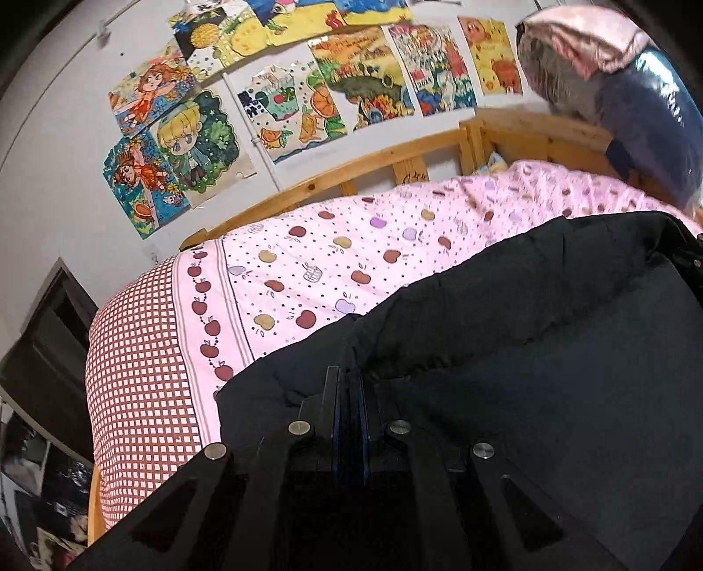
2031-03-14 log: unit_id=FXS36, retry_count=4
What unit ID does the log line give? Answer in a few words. FXS36
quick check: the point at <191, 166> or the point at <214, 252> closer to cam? point at <214, 252>
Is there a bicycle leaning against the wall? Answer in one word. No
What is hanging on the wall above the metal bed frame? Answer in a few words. Colourful pictures, but the frame is wooden.
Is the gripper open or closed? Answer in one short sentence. The gripper looks closed or nearly closed.
